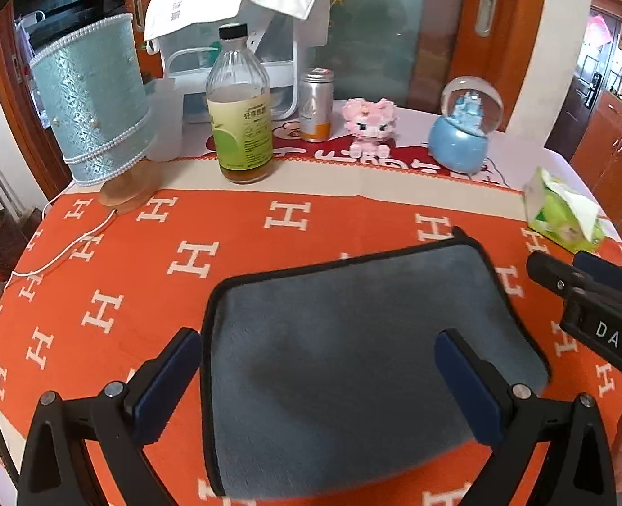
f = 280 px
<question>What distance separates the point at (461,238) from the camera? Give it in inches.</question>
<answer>The point at (461,238) sits about 11.5 in away.</answer>
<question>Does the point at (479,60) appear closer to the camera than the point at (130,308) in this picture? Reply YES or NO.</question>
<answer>NO</answer>
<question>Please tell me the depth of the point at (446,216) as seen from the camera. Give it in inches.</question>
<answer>Estimated at 12.7 in.</answer>
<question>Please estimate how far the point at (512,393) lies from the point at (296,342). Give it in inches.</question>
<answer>Estimated: 6.8 in.</answer>
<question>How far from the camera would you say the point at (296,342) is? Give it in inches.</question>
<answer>About 8.4 in.</answer>
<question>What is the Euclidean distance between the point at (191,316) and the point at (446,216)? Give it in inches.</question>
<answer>Looks like 12.4 in.</answer>
